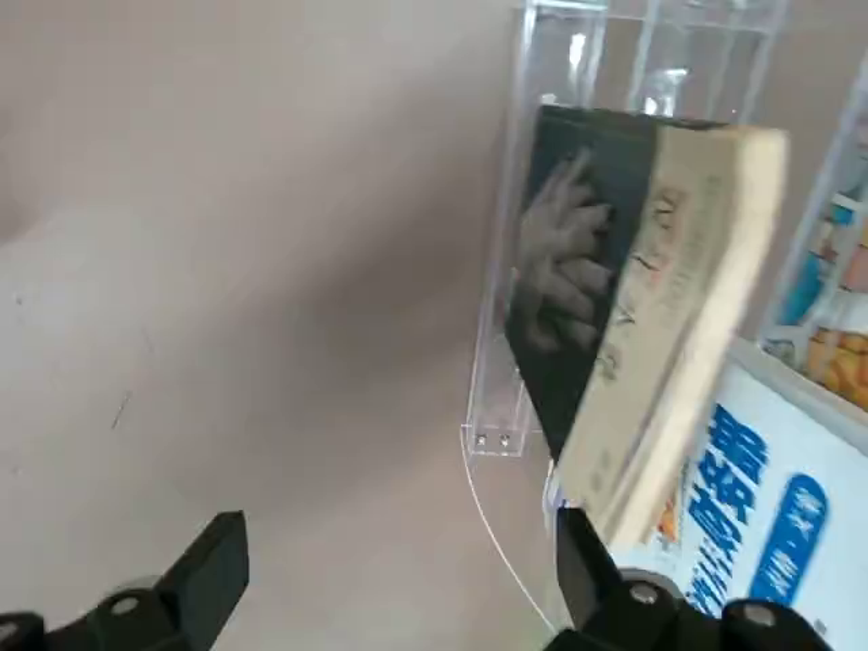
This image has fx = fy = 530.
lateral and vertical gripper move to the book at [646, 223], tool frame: right 9 cm; up 9 cm
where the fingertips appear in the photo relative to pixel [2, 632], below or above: above
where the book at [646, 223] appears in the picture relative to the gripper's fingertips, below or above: above
